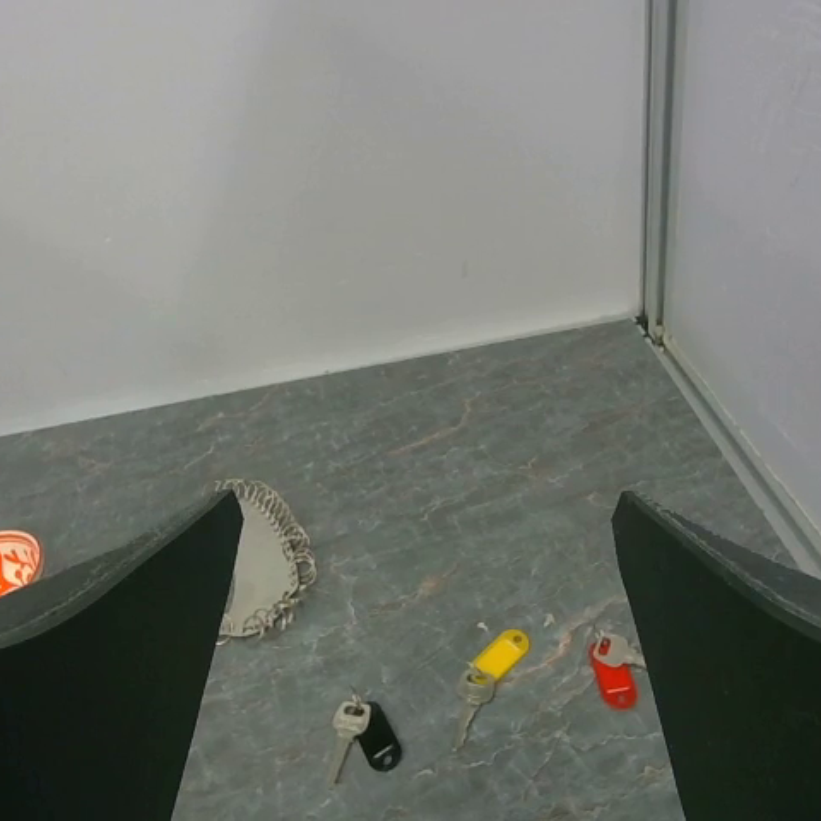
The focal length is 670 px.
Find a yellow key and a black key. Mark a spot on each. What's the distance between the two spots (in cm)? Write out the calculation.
Yellow key: pixel (510, 645), depth ≈ 46.1 cm
Black key: pixel (380, 744), depth ≈ 42.0 cm
Gap across the image ≈ 10.0 cm
Depth gap = 46.1 - 42.0 = 4.1 cm
Straight-line distance = √(gap across the image² + depth gap²) = √(10.0² + 4.1²) = 10.8 cm
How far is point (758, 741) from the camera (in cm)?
8.5
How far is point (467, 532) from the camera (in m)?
0.553
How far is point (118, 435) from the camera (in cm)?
75.4
